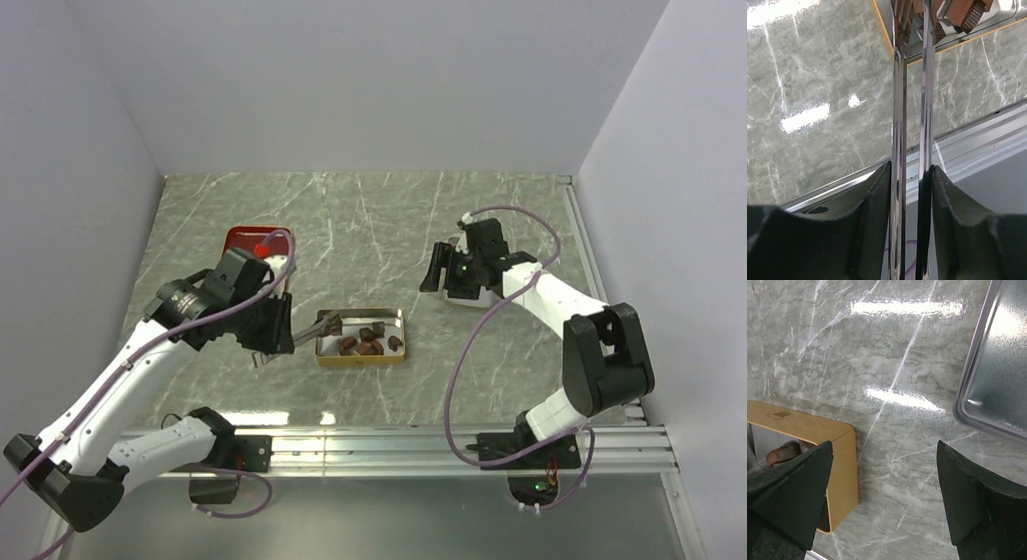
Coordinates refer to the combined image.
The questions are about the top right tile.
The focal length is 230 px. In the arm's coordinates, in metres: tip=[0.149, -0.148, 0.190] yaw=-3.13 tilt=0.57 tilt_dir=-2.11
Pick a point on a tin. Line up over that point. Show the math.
Tin: pixel (986, 35)
Spot straight below the gripper: (912, 168)
Offset right in the picture ≈ 0.158 m
Offset up in the picture ≈ 0.089 m
Picture right, in the arm's axes = (cos(yaw), sin(yaw)) = (cos(-3.13), sin(-3.13)) = (-1.000, -0.012)
Picture up, in the arm's axes = (-sin(yaw), cos(yaw)) = (0.012, -1.000)
Move = offset right × picture right + offset up × picture up = 0.158 × (-1.000, -0.012) + 0.089 × (0.012, -1.000) = (-0.157, -0.091) m
New position = tip + move = (0.149, -0.148) + (-0.157, -0.091) = (-0.008, -0.239) m
Distance to move = √((-0.157)² + (-0.091)²) = 0.181 m
Already lined up (within 0.02 m)? 0.181 ≥ 0.02, so no
